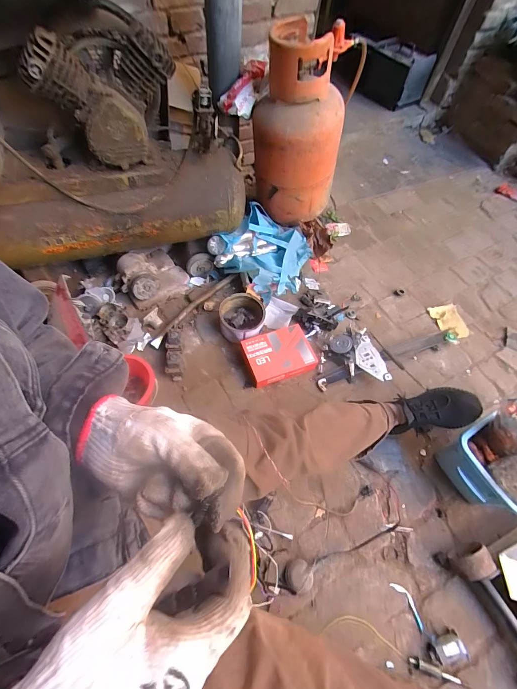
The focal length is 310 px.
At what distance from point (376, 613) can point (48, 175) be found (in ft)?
4.389

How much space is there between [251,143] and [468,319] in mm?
1139

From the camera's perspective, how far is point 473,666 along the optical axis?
2.328 feet

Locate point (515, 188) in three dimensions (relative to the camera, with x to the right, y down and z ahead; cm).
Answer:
(124.2, -77.3, 161.6)

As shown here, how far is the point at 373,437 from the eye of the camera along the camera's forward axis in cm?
82.3

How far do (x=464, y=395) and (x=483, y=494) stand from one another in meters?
0.224

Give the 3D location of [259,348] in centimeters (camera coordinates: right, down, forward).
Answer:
(-0.5, 0.9, 100.7)

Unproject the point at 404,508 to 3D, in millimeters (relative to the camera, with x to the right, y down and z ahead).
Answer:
(369, 422, 858)

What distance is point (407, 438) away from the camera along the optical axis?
3.069 ft

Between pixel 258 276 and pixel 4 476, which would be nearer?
pixel 4 476

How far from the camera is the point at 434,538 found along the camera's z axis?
0.832 meters

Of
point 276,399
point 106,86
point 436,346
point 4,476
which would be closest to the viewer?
point 4,476

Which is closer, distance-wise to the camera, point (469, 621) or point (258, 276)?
point (469, 621)

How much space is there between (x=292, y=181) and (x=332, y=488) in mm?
986

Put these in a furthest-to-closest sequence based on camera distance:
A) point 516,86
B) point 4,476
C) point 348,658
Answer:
point 516,86
point 348,658
point 4,476

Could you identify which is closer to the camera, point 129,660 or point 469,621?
point 129,660

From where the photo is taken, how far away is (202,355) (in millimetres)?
1018

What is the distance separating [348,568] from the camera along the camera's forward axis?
796mm

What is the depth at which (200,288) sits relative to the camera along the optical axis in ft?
3.837

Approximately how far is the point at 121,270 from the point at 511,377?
4.401 feet

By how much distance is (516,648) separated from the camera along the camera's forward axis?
73.3cm

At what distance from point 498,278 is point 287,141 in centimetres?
98.0

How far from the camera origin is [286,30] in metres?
0.910
